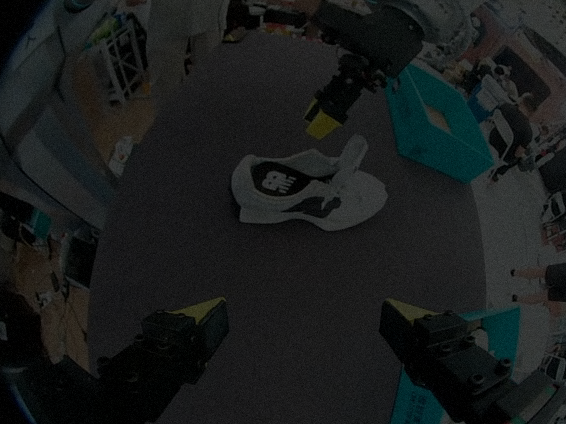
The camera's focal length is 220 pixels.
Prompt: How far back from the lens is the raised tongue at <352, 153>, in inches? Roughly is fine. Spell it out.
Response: twelve inches

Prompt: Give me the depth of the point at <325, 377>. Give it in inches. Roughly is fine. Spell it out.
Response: eleven inches

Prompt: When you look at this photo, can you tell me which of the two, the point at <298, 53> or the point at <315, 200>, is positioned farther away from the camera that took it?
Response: the point at <298, 53>

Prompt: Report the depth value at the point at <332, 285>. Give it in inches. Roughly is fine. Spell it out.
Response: fourteen inches

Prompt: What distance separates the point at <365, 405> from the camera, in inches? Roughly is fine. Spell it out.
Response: ten inches

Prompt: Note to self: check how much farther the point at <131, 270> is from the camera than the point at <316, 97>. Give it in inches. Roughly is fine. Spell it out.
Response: three inches

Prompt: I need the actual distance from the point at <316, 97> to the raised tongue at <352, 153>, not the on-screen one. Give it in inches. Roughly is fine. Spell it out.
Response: four inches

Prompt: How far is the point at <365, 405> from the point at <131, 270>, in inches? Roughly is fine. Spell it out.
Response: twenty inches

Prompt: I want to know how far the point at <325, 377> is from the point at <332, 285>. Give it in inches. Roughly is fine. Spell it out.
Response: seven inches

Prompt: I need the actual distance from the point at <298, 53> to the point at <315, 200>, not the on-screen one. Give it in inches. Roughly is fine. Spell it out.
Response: twenty-six inches

